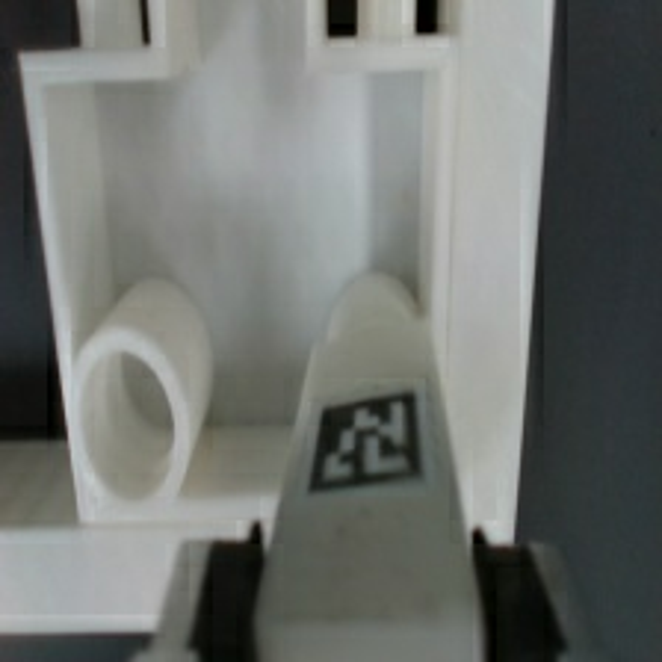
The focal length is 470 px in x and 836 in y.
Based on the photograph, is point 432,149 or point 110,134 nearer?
point 432,149

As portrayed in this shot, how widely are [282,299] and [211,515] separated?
4.3 cm

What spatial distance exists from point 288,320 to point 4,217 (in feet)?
0.296

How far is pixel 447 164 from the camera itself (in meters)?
0.114

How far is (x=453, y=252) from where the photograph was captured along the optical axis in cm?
11.8

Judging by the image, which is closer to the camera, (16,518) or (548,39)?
(548,39)

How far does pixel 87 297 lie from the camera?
5.31 inches

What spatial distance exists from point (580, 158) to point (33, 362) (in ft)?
0.585

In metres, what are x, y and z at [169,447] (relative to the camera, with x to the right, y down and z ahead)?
(-0.052, 0.022, 0.146)

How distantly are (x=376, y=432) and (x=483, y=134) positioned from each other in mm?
55

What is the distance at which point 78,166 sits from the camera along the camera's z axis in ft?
0.429

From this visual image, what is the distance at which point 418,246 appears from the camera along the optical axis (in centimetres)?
14.5

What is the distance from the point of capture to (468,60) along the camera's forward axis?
109 mm

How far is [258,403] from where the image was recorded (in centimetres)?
15.6

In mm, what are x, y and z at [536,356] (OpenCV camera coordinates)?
(66, 6, 153)

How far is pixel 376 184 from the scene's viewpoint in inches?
5.59

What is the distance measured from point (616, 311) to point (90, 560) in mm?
168

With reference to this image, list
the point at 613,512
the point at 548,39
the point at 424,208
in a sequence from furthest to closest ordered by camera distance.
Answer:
the point at 613,512 → the point at 424,208 → the point at 548,39

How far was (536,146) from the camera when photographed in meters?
0.112

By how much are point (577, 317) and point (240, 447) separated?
111 mm

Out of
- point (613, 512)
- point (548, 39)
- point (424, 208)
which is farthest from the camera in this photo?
point (613, 512)

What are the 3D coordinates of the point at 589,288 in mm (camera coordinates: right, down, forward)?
(81, -7, 149)

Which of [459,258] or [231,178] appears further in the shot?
[231,178]
